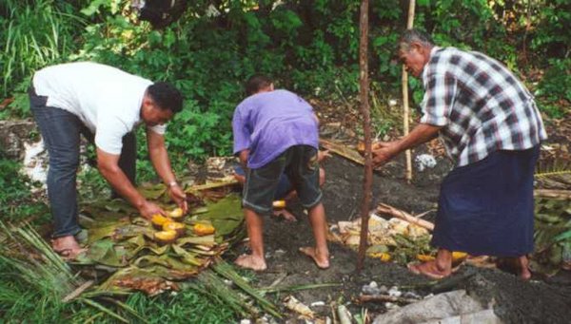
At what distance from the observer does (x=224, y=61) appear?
22.7ft

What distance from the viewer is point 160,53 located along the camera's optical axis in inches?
262

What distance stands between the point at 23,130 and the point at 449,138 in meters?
4.58

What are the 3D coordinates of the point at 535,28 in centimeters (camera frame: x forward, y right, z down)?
(841, 361, -192)

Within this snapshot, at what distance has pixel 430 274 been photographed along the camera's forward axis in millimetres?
3910

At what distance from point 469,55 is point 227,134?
10.7 feet

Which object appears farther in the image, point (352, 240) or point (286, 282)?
point (352, 240)

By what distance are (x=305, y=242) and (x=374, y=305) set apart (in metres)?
0.95

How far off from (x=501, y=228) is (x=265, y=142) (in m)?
1.58

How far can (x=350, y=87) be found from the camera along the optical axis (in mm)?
7492

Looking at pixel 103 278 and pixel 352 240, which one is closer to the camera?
pixel 103 278

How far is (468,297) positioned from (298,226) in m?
1.75

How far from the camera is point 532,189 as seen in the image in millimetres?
3701

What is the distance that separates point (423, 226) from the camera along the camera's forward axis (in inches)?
192

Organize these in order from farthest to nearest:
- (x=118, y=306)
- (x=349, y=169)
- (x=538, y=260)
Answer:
(x=349, y=169)
(x=538, y=260)
(x=118, y=306)

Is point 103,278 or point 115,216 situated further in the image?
point 115,216

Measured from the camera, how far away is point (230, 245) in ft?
13.7

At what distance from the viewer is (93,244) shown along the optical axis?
389 cm

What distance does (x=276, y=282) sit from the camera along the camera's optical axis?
12.5 feet

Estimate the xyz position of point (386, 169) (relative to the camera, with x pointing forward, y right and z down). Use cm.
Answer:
(618, 107, 8)

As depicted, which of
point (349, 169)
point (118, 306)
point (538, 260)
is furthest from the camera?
point (349, 169)

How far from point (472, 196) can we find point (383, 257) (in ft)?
3.17

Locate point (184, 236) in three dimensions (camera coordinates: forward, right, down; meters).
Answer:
(4.12, -0.72, 0.52)
